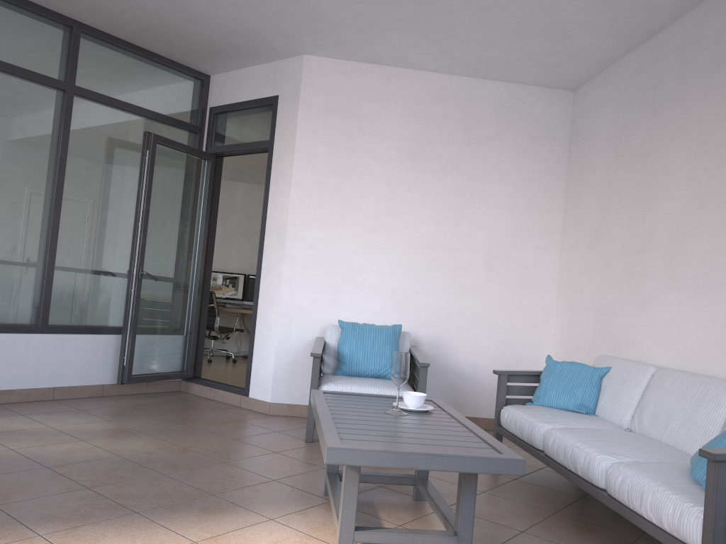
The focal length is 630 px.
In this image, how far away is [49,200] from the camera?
4.73m

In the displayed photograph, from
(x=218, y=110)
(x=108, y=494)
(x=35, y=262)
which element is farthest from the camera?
(x=218, y=110)

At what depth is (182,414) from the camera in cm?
470

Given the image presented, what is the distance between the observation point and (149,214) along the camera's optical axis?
16.7 ft

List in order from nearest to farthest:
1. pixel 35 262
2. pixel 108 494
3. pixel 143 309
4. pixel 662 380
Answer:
pixel 108 494 → pixel 662 380 → pixel 35 262 → pixel 143 309

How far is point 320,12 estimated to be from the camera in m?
4.28

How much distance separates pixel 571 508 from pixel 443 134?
3.07 metres

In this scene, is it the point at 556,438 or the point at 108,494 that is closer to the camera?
the point at 108,494

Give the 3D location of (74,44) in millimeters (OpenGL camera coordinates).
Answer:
(-2201, 1741, -4802)

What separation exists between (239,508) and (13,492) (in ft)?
3.23

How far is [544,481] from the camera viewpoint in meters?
3.75

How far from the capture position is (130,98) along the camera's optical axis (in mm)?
5209

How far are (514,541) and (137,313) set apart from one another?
3.43 meters

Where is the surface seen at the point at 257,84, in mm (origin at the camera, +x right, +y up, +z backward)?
(-910, 1609, -5395)

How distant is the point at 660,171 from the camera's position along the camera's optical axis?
395 centimetres

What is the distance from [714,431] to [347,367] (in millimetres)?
2396

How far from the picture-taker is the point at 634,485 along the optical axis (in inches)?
97.9

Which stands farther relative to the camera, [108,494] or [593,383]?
[593,383]

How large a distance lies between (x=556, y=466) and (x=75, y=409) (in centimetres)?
334

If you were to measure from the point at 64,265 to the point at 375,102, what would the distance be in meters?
2.76

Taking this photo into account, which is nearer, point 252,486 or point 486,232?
point 252,486

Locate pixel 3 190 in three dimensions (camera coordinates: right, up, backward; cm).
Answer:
(-256, 58, -448)

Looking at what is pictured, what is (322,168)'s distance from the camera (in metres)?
5.06
